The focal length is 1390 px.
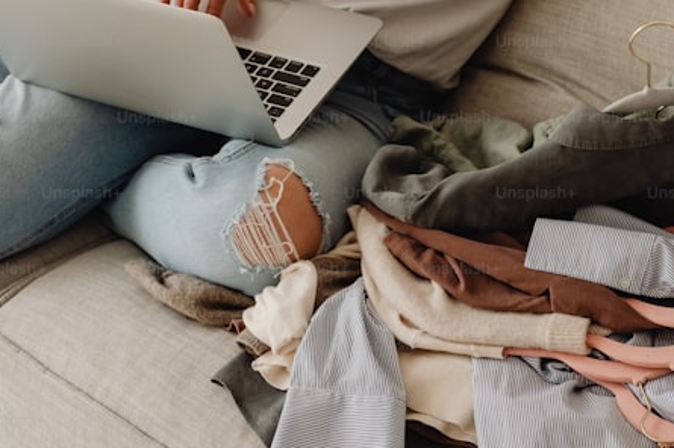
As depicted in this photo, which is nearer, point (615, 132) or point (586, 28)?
point (615, 132)

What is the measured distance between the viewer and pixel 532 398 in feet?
4.05

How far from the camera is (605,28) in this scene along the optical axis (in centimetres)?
160

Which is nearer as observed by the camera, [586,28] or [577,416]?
[577,416]

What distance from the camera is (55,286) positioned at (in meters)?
1.47

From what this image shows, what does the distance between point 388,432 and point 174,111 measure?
45 centimetres

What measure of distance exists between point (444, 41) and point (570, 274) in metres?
0.46

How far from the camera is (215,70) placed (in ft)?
4.46

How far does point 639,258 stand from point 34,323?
61 centimetres

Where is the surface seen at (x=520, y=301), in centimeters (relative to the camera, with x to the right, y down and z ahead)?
(17, 7, 130)

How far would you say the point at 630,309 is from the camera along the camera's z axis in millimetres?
1274

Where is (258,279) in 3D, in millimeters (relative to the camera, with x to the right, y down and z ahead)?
(-82, 58, 1447)

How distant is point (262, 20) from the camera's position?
5.35 ft

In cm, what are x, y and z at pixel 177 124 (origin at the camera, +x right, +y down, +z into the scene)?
(-18, -11, 161)

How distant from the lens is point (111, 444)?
1341 millimetres

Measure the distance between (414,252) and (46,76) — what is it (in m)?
0.47

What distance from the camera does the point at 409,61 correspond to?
1.66 meters

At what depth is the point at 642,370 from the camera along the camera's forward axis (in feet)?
4.09

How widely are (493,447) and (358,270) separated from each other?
303 millimetres

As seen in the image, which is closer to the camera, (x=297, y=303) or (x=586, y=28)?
(x=297, y=303)

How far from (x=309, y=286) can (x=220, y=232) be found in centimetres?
12
